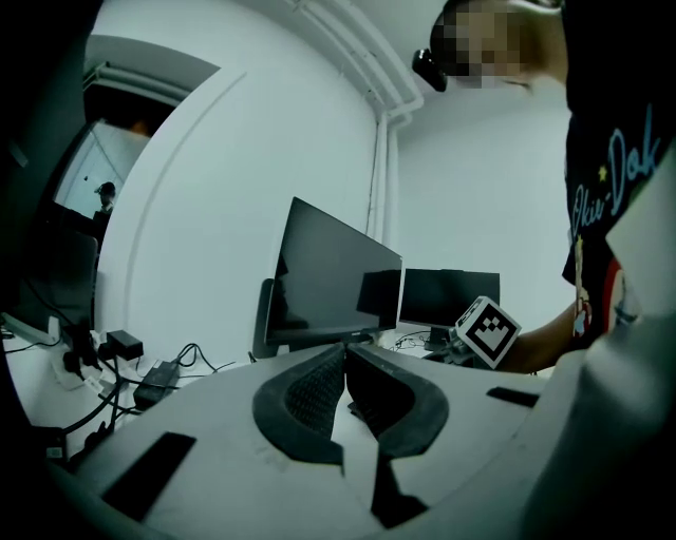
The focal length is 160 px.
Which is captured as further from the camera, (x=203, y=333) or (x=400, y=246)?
(x=400, y=246)

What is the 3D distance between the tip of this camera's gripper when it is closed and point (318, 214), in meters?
0.38

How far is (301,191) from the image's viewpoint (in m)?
0.65

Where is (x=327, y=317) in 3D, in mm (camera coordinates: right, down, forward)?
(-37, 143, 447)

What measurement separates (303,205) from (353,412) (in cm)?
49.2

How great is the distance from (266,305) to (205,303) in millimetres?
203

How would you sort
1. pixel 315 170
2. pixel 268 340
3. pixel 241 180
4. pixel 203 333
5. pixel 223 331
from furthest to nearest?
pixel 315 170
pixel 241 180
pixel 223 331
pixel 203 333
pixel 268 340

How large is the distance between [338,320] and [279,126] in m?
0.84

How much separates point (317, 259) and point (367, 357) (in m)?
0.35

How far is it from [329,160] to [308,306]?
772 millimetres

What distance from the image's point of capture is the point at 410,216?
1195 millimetres

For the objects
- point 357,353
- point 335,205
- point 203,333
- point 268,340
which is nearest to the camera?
point 357,353

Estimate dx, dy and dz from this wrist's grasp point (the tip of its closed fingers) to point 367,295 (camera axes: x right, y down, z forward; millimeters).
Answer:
(88, 47, 466)

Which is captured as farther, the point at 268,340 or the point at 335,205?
the point at 335,205

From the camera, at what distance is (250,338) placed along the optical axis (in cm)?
47.9

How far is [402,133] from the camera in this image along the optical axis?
1425mm

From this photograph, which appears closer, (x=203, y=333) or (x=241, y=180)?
(x=203, y=333)

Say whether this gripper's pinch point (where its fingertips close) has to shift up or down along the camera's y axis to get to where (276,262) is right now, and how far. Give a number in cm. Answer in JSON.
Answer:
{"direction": "up", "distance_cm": 7.8}

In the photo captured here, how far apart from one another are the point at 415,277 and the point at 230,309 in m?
0.91

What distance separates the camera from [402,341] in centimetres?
85.9

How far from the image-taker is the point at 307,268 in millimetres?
403

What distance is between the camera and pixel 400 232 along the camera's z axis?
1215mm

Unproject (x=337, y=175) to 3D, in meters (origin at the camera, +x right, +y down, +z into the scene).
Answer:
(-0.019, -0.519, 0.810)

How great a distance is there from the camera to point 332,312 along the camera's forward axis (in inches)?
18.03

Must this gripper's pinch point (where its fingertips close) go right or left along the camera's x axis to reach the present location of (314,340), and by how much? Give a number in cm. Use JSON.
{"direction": "left", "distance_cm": 8.1}

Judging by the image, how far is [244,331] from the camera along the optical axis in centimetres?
46.7

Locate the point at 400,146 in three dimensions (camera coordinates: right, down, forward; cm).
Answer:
(64.4, -132.6, 140.5)
